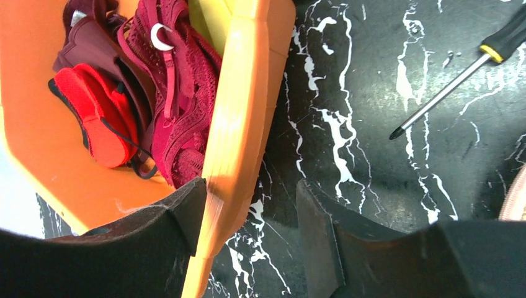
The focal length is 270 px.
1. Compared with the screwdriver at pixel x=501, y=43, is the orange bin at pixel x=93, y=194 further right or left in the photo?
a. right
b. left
b
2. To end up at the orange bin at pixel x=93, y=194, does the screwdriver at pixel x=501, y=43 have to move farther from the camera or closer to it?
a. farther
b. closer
a
